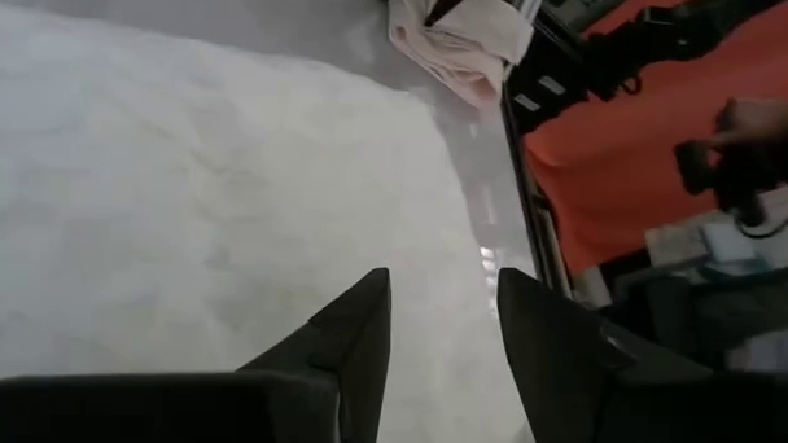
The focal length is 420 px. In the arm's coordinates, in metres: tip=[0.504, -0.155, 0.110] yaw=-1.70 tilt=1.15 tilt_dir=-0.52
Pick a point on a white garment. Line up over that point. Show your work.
White garment: pixel (218, 175)
Going straight down, the gripper lands at: (279, 374)
Gap right in the picture ≈ -0.048 m
Gap up in the picture ≈ 0.073 m
Picture right, in the arm's axes = (cos(yaw), sin(yaw)) = (cos(-1.70), sin(-1.70)) = (-0.129, -0.992)
Picture up, in the arm's axes = (-sin(yaw), cos(yaw)) = (0.992, -0.129)
Move = gap right * picture right + gap up * picture up = -0.048 * (-0.129, -0.992) + 0.073 * (0.992, -0.129) = (0.079, 0.038) m
Target = tip + move = (0.504, -0.155) + (0.079, 0.038) = (0.583, -0.117) m
Distance to move = sqrt(0.079^2 + 0.038^2) = 0.088 m
Lined up before moving (within 0.02 m)? 0.088 >= 0.02, so no
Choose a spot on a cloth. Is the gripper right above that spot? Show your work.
Cloth: pixel (460, 49)
Going straight down, the gripper lands at: (279, 374)
Gap right in the picture ≈ 0.079 m
Gap up in the picture ≈ 0.254 m
Picture right, in the arm's axes = (cos(yaw), sin(yaw)) = (cos(-1.70), sin(-1.70)) = (-0.129, -0.992)
Picture up, in the arm's axes = (-sin(yaw), cos(yaw)) = (0.992, -0.129)
Move = gap right * picture right + gap up * picture up = 0.079 * (-0.129, -0.992) + 0.254 * (0.992, -0.129) = (0.242, -0.111) m
Target = tip + move = (0.504, -0.155) + (0.242, -0.111) = (0.746, -0.266) m
Distance to move = sqrt(0.242^2 + (-0.111)^2) = 0.266 m
Lined up (within 0.02 m)? 0.266 >= 0.02, so no
